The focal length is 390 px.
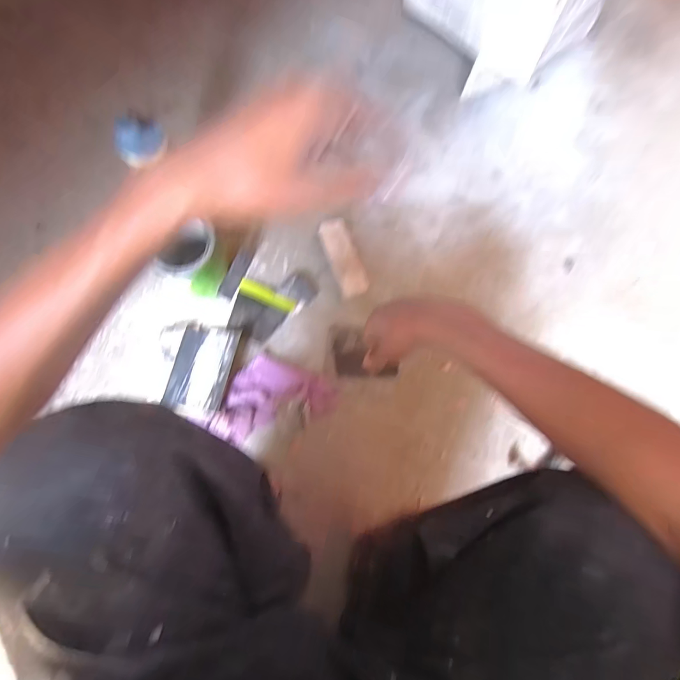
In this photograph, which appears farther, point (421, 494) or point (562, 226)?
point (562, 226)

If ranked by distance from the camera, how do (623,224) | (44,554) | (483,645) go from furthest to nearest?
1. (623,224)
2. (483,645)
3. (44,554)

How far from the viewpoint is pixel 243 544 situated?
280 mm

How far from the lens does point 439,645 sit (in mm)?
292

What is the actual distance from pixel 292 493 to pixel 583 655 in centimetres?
46.8

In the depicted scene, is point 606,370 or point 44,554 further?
point 606,370

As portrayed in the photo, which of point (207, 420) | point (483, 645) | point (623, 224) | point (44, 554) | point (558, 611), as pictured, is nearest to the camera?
point (44, 554)

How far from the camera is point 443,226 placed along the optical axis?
0.729 meters

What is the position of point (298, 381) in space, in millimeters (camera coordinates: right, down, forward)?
(-69, 70, 658)

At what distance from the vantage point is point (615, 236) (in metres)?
0.714

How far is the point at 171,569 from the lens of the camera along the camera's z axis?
23.4cm

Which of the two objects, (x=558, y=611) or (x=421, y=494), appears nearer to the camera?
(x=558, y=611)

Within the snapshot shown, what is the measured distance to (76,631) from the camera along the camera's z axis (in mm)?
209

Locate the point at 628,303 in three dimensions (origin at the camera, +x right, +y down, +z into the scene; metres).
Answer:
(0.517, -0.065, 0.700)

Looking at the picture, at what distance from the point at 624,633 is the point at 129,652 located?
27.9 centimetres

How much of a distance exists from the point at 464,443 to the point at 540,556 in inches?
16.10

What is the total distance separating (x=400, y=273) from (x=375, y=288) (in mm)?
55

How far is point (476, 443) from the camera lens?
645 millimetres

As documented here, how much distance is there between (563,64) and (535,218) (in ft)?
1.142

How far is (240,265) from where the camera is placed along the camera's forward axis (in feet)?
2.269

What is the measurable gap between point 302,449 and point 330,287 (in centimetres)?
28.7

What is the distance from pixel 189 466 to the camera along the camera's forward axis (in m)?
0.235

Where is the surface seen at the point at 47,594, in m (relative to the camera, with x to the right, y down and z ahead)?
(-0.146, 0.127, 0.196)
